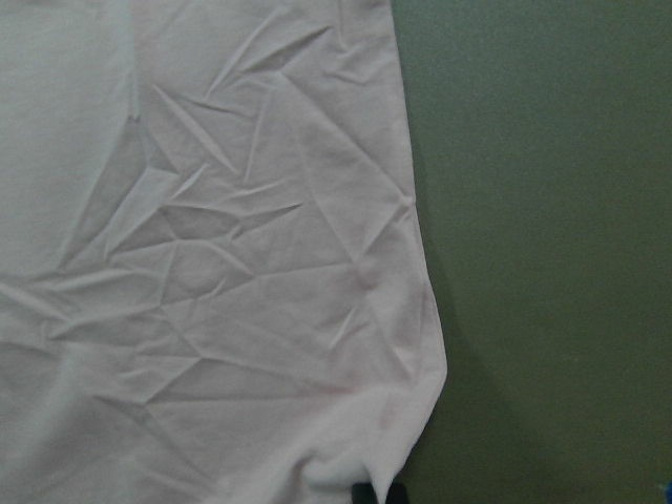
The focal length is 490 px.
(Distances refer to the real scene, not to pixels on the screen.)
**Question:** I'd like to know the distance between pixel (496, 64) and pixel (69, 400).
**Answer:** roughly 229mm

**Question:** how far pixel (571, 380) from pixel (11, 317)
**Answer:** Around 239mm.

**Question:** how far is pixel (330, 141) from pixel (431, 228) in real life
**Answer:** About 55mm.

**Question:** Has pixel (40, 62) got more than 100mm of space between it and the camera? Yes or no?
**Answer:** yes

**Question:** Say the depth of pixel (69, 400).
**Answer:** Around 211mm.

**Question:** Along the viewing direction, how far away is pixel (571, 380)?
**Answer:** It's about 191mm away.

